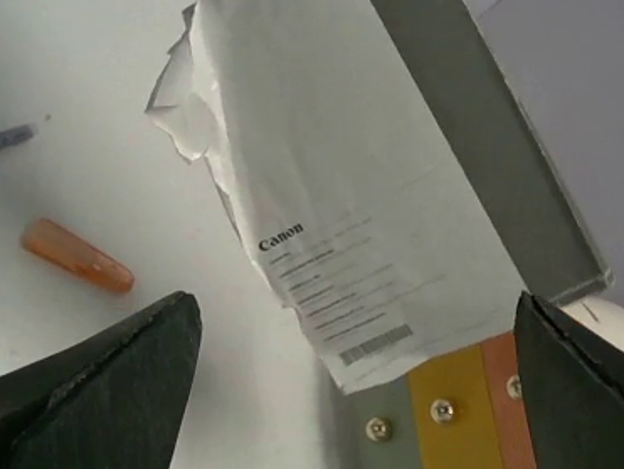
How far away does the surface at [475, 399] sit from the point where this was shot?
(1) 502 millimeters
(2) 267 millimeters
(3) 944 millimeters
(1)
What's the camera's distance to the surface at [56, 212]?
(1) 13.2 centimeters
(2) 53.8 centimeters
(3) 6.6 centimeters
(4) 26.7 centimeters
(2)
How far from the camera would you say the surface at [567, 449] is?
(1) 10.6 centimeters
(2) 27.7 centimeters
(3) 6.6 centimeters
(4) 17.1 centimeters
(1)
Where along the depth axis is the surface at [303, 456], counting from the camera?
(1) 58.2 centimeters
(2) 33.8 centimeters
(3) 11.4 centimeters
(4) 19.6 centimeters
(1)
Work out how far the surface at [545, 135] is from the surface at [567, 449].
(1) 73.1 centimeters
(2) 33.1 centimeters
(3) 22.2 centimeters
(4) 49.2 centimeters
(1)
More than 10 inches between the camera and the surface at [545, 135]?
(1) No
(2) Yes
(2)
